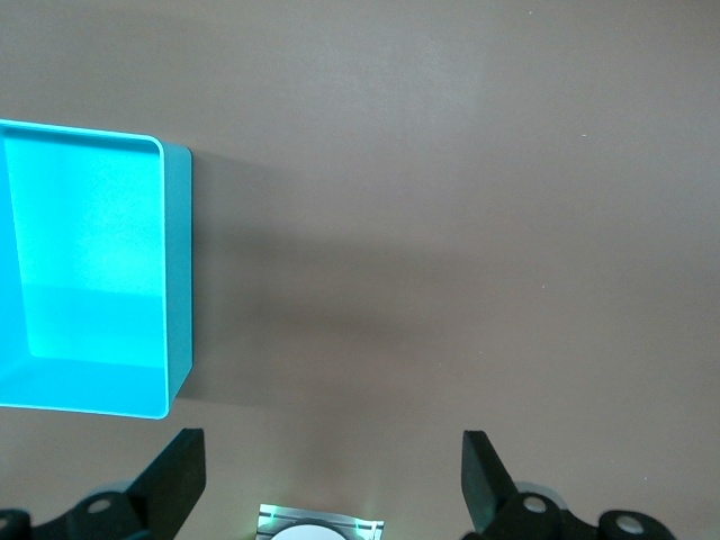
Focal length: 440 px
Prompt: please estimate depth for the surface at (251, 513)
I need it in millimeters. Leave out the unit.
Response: 675

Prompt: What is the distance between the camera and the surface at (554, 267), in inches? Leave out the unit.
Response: 22.4

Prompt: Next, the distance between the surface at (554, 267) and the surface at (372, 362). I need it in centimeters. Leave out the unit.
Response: 27.3

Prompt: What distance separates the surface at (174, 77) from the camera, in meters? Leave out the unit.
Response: 0.504

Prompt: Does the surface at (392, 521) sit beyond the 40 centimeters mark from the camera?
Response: Yes

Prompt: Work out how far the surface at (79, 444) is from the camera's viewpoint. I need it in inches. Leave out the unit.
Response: 25.2

